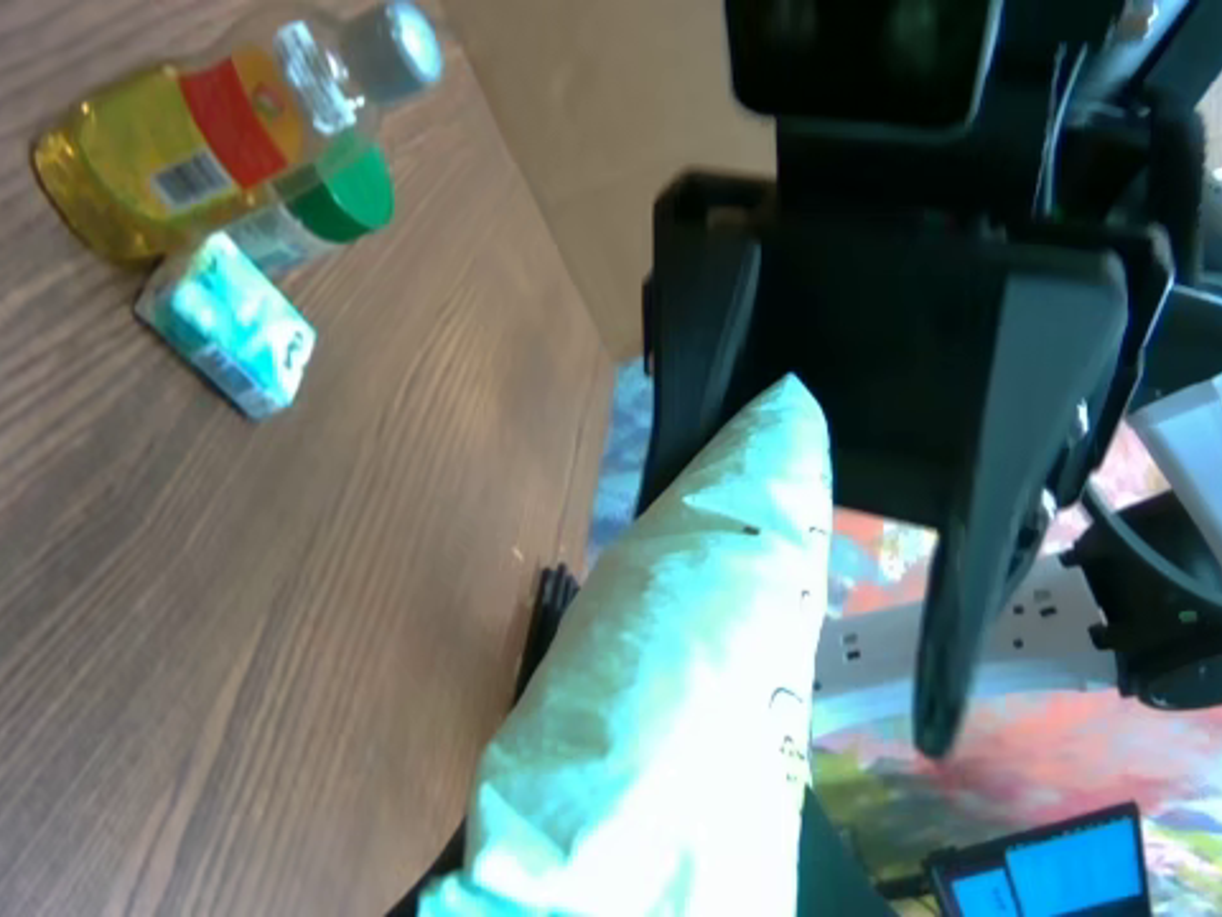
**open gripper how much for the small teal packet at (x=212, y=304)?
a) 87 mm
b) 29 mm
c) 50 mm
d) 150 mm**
c

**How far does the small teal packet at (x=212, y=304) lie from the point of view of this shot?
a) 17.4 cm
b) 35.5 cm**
b

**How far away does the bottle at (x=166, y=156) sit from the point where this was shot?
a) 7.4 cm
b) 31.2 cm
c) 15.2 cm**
b

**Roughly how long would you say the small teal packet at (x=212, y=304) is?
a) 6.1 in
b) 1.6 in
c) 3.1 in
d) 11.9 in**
c

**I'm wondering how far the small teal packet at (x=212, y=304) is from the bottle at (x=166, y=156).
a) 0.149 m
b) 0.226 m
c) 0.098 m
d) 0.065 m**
d

